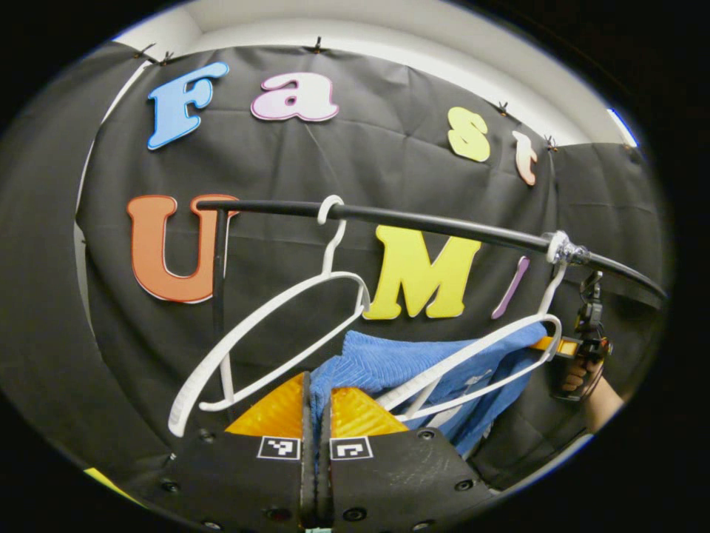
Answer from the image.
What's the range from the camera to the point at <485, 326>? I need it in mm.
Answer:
Depth: 739 millimeters.
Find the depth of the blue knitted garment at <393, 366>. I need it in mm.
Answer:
I'd estimate 140 millimeters.
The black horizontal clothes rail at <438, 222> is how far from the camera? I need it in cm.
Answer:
Roughly 19.0 centimeters.
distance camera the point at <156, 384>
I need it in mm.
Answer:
Its depth is about 468 millimeters.
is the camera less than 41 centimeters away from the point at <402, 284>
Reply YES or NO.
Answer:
NO
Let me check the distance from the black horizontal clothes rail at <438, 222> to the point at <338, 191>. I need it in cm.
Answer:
Just about 38.4 centimeters.
